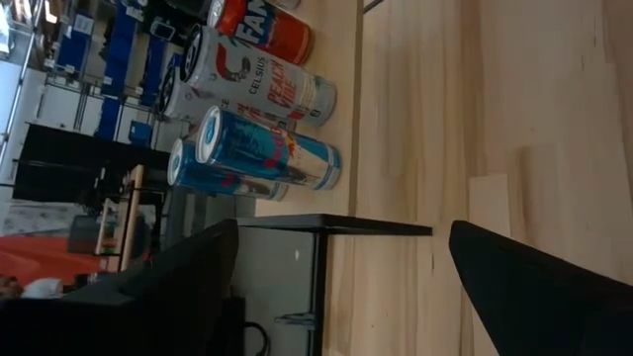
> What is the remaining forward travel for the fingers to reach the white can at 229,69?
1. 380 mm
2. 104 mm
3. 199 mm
3. 199 mm
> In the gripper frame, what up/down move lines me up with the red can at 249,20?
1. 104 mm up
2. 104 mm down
1. 104 mm up
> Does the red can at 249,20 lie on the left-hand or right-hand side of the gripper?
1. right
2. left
2. left
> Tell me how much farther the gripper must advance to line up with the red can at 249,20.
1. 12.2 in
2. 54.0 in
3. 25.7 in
1. 12.2 in
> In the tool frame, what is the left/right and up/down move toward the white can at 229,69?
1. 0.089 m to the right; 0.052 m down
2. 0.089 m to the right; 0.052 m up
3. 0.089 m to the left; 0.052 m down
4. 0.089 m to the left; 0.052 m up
4. 0.089 m to the left; 0.052 m up
